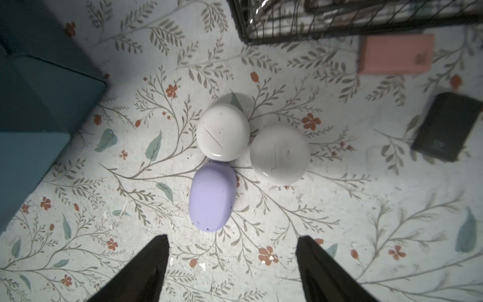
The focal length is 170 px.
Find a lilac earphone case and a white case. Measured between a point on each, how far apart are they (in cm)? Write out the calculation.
Lilac earphone case: at (212, 196), depth: about 14.4 cm
White case: at (222, 132), depth: about 14.6 cm
Offset in the image plane: about 5.1 cm
Depth offset = 14.6 - 14.4 = 0.2 cm
Total distance = sqrt(offset in the image plane^2 + depth offset^2) = sqrt(5.1^2 + 0.2^2) = 5.1 cm
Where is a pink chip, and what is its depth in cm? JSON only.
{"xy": [394, 53], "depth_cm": 12.8}
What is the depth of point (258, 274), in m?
0.168
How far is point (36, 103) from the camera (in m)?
0.098
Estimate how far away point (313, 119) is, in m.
0.151
